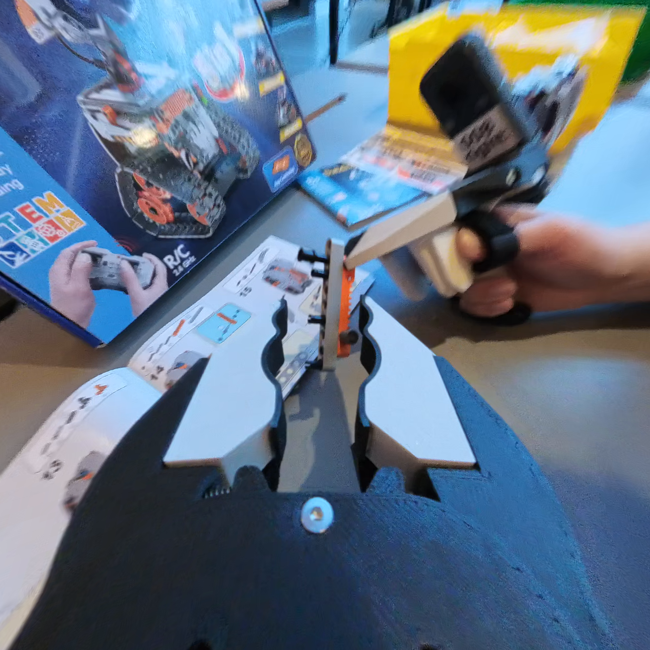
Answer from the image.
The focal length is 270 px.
Tell me the distance from the viewpoint to the spot at pixel <431, 331>.
a) 426 mm
b) 223 mm
c) 61 mm
d) 117 mm
-> b)
The spot at pixel <525, 233> is how far from the spot at pixel <221, 11>?
a) 556 mm
b) 308 mm
-> b)
does the spot at pixel <580, 260> exceed 300 mm in distance from the camera
a) Yes
b) No
-> b)
Given the spot at pixel <525, 233> and the spot at pixel <538, 99>, return the one farther from the camera.
a) the spot at pixel <538, 99>
b) the spot at pixel <525, 233>
-> a)
